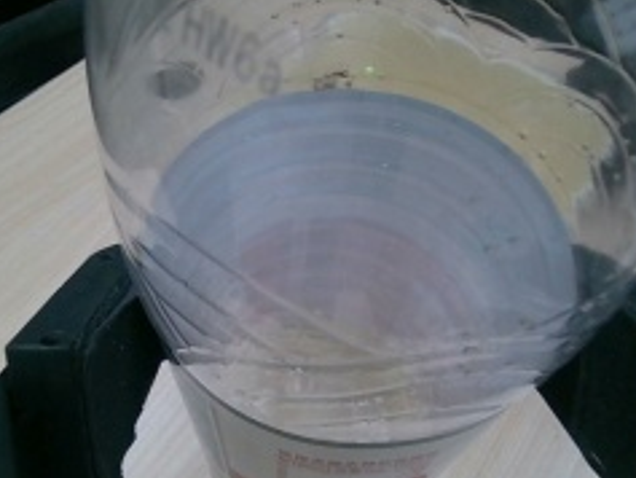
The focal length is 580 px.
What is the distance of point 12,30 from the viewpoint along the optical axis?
1.513 metres

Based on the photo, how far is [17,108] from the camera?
48.4 centimetres

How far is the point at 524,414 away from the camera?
344mm

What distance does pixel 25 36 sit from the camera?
150.0 cm

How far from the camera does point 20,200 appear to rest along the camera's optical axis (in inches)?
16.78

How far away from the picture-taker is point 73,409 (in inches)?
2.71

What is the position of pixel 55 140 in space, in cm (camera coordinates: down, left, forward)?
(-7.9, 21.2, 46.3)

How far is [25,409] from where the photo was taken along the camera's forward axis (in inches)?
2.71

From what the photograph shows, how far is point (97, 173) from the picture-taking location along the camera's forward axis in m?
0.444

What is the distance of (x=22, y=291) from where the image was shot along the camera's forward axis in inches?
14.97

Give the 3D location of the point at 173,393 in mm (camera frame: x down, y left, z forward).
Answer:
(92, 87, 343)

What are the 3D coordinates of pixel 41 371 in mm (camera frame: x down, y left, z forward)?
(16, 33, 68)
